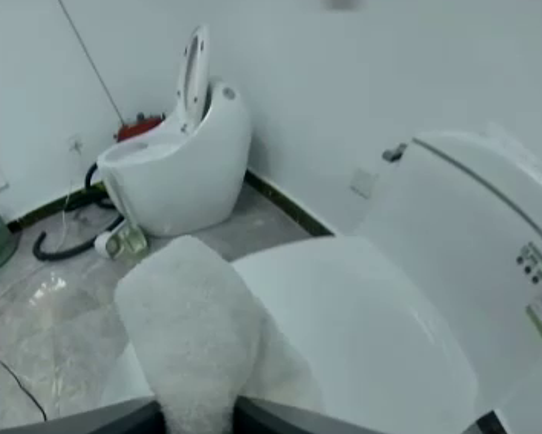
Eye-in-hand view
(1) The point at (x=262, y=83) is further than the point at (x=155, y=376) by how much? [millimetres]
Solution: ~1002mm
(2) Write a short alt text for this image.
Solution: Gripper holding white fuzzy material near toilets
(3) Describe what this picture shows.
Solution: A gripper holds a fuzzy white piece of material near a large glossy white fixture, with another white toilet standing with its lid up by the wall behind it.
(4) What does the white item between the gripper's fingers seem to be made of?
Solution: Soft, fuzzy fabric
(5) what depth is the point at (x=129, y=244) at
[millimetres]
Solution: ~881mm
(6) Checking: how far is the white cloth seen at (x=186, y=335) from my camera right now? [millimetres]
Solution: ~85mm
